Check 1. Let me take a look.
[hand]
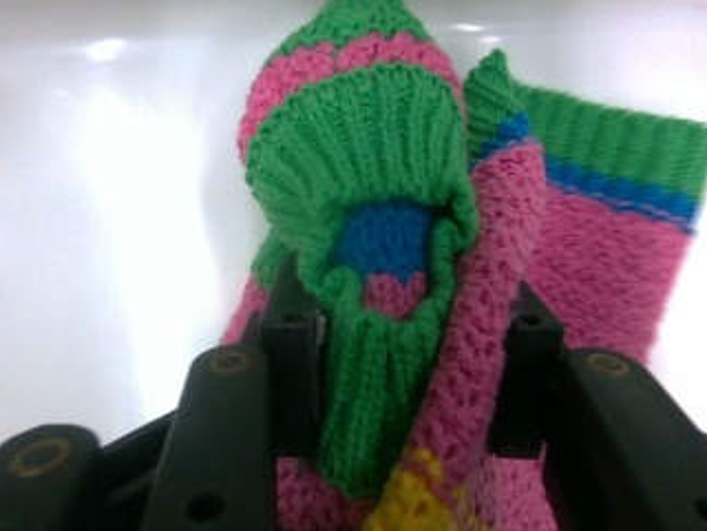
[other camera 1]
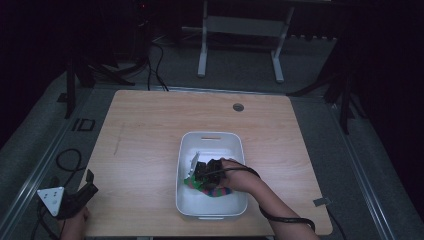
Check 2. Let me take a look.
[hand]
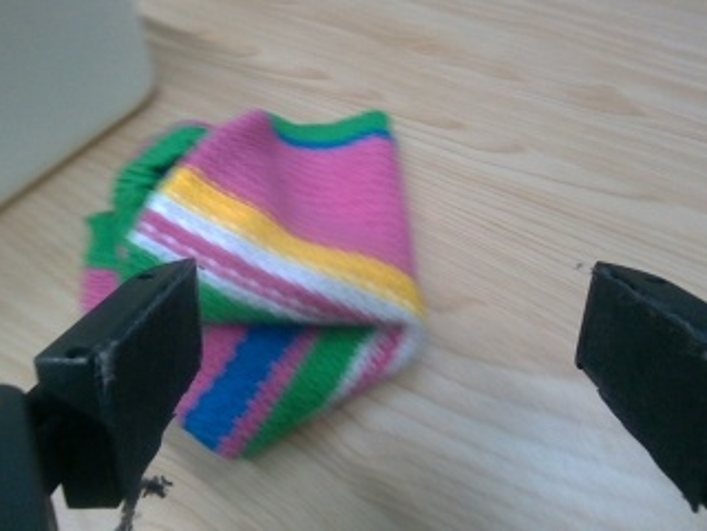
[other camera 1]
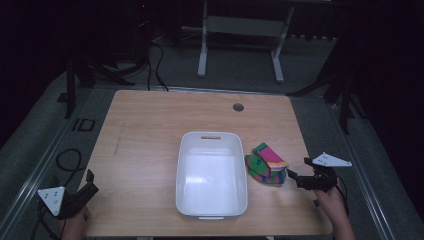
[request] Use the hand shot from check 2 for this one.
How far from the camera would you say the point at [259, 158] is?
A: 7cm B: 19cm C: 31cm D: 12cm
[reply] B: 19cm
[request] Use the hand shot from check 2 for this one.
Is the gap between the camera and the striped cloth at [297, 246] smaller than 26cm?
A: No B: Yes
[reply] B: Yes
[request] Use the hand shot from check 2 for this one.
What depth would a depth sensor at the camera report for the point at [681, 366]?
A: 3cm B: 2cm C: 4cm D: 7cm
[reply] D: 7cm
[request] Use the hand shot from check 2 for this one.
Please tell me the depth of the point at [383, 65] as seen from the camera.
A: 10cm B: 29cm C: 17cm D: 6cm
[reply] B: 29cm
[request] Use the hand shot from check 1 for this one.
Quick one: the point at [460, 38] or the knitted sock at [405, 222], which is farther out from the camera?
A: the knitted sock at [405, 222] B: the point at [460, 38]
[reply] B: the point at [460, 38]
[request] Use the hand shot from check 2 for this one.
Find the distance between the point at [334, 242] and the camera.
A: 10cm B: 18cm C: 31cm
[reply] B: 18cm
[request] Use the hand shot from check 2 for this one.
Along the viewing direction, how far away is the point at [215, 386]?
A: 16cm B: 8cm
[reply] A: 16cm
